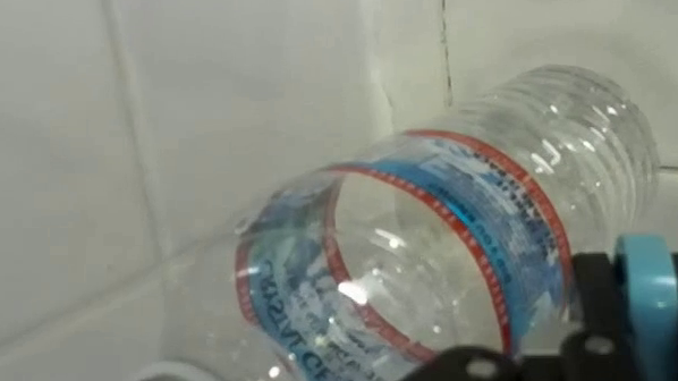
- What's the z-distance of the blue handle @ <654, 302> from the camera?
- The camera is separated from the blue handle @ <654, 302> by 6 inches.
- From where this photo was taken, how far away is point <671, 40>?
- Point <671, 40> is at a depth of 10 inches.
- distance from camera to point <77, 161>?
- Relative to the camera, point <77, 161> sits at a depth of 9 inches.
- what depth is point <581, 70> at
- Point <581, 70> sits 11 inches from the camera.
- From the camera's point of view, which is nearer: point <348, 50> or point <610, 164>?
- Looking at point <348, 50> and point <610, 164>, what sits nearer the lens is point <610, 164>.
- Find the distance between point <273, 25> and the camera.
- The distance from the camera to point <273, 25> comes out to 11 inches.
- How far off is point <178, 33> from whoever took this picture?
- The distance between the lens and point <178, 33> is 10 inches.
